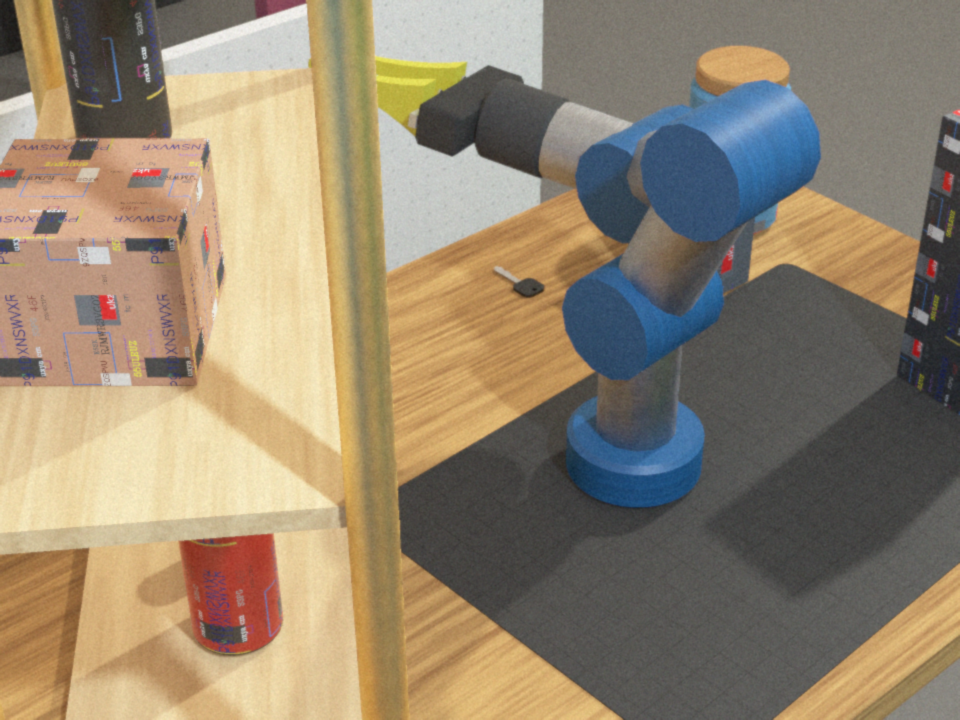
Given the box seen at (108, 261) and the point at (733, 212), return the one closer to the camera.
The box seen at (108, 261)
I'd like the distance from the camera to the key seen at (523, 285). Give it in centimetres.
124.3 centimeters
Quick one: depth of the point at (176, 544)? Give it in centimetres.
98.7 centimeters
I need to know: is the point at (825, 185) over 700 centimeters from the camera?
Nope
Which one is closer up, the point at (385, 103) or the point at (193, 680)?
The point at (193, 680)
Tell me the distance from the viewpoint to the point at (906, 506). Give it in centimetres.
102.5 centimeters
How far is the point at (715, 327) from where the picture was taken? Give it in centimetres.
119.6 centimeters
